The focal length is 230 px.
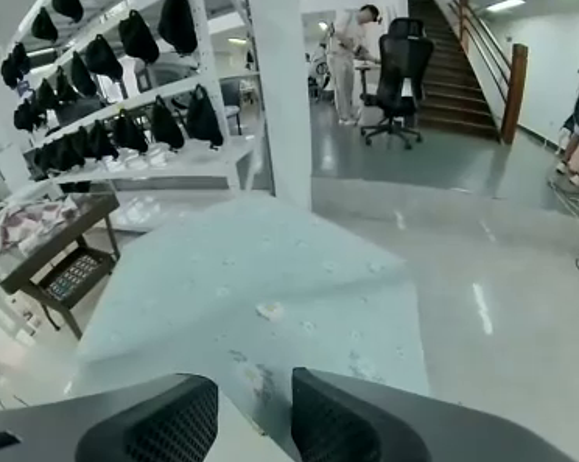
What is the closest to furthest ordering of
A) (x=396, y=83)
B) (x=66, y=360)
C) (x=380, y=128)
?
(x=66, y=360)
(x=396, y=83)
(x=380, y=128)

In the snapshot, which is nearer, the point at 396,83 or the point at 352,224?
the point at 352,224

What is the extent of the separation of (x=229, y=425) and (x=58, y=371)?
104.0 centimetres

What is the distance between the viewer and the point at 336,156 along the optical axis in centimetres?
202.5

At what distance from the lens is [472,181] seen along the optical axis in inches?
61.73

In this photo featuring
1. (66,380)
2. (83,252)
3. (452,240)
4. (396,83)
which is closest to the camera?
(66,380)

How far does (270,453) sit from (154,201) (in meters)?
2.079

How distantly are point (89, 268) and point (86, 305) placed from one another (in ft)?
1.368

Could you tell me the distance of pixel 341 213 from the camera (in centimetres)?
176.4

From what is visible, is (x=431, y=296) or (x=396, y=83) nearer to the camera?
(x=431, y=296)

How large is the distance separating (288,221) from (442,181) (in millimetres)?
1517

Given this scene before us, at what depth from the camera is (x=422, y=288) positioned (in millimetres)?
1167

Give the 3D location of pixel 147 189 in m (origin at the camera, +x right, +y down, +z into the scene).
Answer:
(-1.489, -0.475, 2.228)

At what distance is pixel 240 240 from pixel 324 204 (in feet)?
4.288

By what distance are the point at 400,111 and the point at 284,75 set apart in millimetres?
1285

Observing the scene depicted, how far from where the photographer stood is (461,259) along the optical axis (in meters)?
1.304

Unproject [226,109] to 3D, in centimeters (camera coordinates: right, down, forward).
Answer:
(-58.5, -119.4, 213.7)

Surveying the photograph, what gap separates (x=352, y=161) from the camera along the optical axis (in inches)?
75.60

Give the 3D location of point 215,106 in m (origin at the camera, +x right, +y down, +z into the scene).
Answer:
(-0.297, -0.529, 0.911)

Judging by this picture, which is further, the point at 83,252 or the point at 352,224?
the point at 352,224

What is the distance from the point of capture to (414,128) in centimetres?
274.6

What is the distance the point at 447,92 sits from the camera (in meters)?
2.881

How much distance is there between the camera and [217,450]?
0.666m
